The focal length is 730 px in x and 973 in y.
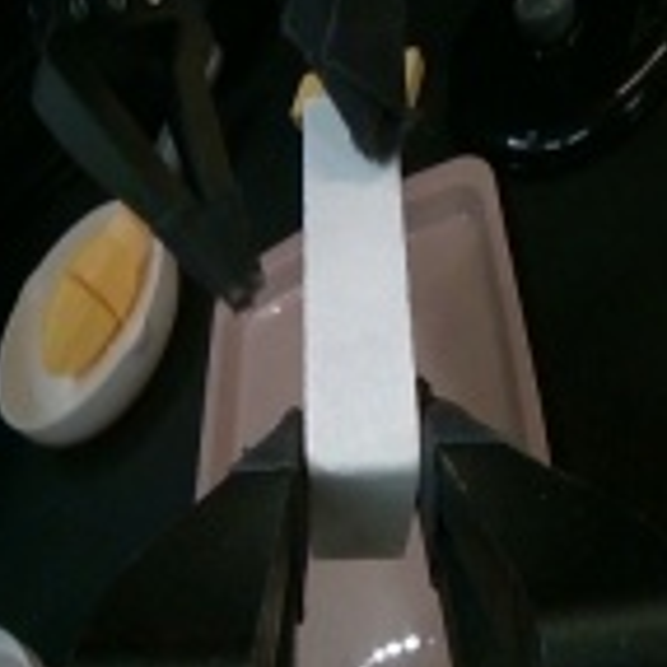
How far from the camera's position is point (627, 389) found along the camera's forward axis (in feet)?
0.90

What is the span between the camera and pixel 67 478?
40.2 cm

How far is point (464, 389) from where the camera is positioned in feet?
1.01

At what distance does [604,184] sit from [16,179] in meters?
0.46

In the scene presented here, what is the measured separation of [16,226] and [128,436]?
0.786ft

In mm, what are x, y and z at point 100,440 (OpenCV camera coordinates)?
(-128, 44, 403)

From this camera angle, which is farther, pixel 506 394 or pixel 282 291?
pixel 282 291

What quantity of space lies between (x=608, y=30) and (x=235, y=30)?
0.26m

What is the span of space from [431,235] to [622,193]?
3.51 inches

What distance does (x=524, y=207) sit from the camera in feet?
1.12

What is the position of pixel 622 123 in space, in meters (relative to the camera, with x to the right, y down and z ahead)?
(0.131, -0.071, 0.328)

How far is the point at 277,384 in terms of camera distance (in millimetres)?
358

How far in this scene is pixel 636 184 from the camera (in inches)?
12.44

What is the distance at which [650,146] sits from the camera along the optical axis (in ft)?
1.05

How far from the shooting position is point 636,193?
0.31 metres

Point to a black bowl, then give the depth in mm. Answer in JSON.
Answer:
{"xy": [590, 53], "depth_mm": 345}

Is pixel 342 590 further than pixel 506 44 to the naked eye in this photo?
No
